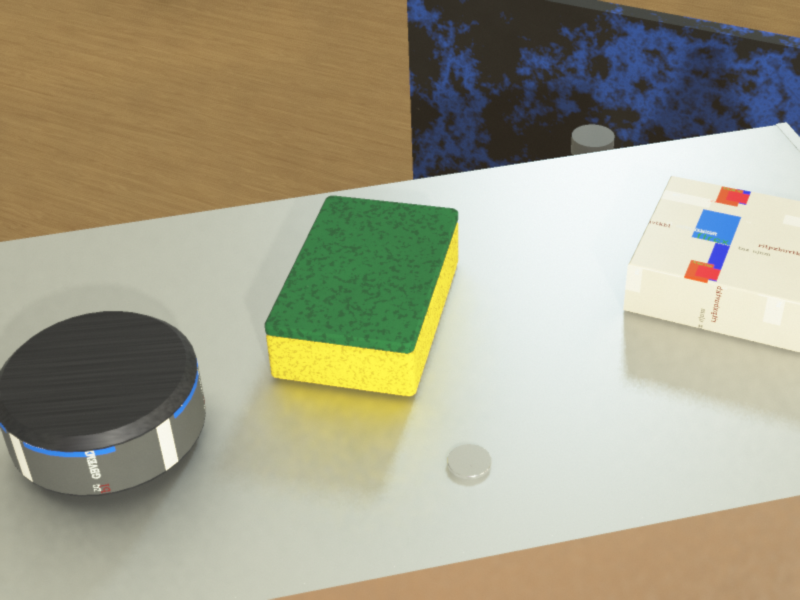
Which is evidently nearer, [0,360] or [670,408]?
[670,408]

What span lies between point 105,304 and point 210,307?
53 mm

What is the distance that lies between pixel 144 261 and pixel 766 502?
32.6 cm

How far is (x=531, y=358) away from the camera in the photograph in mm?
560

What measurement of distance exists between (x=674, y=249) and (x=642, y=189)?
0.10 meters

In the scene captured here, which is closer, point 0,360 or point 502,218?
point 0,360

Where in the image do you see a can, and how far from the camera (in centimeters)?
(101, 403), 49.6 centimeters

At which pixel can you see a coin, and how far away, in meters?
[469, 461], 0.509 meters

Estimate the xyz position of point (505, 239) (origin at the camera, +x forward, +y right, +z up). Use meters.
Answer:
(0.631, 0.054, 0.031)

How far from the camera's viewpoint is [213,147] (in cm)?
274.7

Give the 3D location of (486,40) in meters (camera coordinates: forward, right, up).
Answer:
(1.254, 0.089, 0.266)

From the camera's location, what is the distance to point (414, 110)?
4.436ft

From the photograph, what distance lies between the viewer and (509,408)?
53.5cm

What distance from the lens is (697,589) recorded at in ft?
1.70

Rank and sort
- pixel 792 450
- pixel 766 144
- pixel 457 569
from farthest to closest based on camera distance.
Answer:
pixel 766 144 → pixel 792 450 → pixel 457 569

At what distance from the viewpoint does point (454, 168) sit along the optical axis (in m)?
1.37

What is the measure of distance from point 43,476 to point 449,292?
0.21 meters

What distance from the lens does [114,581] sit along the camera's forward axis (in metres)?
0.47

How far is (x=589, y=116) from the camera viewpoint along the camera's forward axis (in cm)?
125.0
